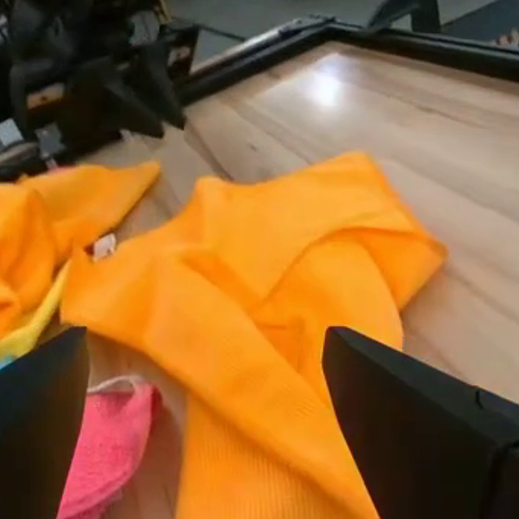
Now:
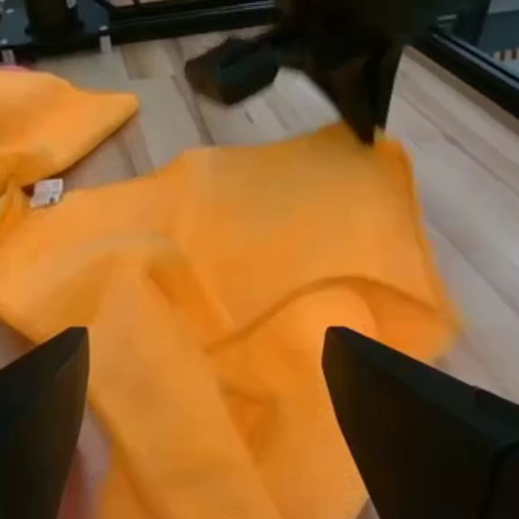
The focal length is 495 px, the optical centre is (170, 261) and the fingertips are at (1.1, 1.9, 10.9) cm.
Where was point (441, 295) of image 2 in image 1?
[418, 223]
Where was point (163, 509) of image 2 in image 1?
[229, 413]
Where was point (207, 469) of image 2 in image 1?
[254, 375]
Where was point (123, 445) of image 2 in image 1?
[192, 380]
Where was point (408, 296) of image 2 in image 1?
[391, 231]
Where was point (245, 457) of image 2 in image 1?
[285, 365]
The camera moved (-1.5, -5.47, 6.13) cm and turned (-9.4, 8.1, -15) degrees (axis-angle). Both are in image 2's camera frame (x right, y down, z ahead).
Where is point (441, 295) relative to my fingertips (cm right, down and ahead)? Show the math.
Same point in image 1: (418, 223)
Lens distortion: small
Without the rotation = (418, 223) rotated by (9.4, -8.1, 15) degrees = (351, 200)
Shift in y = 200 - 295 = -95 px
Pixels from centre = 200 - 261 = -61 px
Depth = (focal length · move down - pixels from centre · move ahead) / shift = (495 · (-5.47) - (-61) · 6.13) / (-95) = (-2707.65 - (-373.93)) / (-95) = -2333.72 / (-95) = 24.6 cm
Right of the camera = (x - centre x) · depth / focal length = (441 - 170) · 24.6 / 495 = 13.5 cm
Down from the camera = (y - centre y) · depth / focal length = (295 - 261) · 24.6 / 495 = 1.7 cm
From the fingertips = (right, down, depth) - fingertips = (13.5, 1.7, 24.6) - (1.1, 1.9, 10.9) = (12.4, -0.2, 13.7) cm
If I closed now, would that point be between the fingertips? no
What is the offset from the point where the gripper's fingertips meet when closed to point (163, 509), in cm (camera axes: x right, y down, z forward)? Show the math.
Same point in image 1: (229, 413)
Lens distortion: small
Without the rotation = (229, 413) rotated by (9.4, -8.1, 15) degrees = (129, 329)
Shift in y = 329 - 509 = -180 px
Pixels from centre = 329 - 261 = 68 px
Depth = (focal length · move down - pixels from centre · move ahead) / shift = (495 · (-5.47) - 68 · 6.13) / (-180) = (-2707.65 - 416.84) / (-180) = -3124.49 / (-180) = 17.4 cm
Right of the camera = (x - centre x) · depth / focal length = (163 - 170) · 17.4 / 495 = -0.2 cm
Down from the camera = (y - centre y) · depth / focal length = (509 - 261) · 17.4 / 495 = 8.7 cm
From the fingertips = (right, down, depth) - fingertips = (-0.2, 8.7, 17.4) - (1.1, 1.9, 10.9) = (-1.3, 6.8, 6.5) cm
If I closed now, would that point be between the fingertips? no
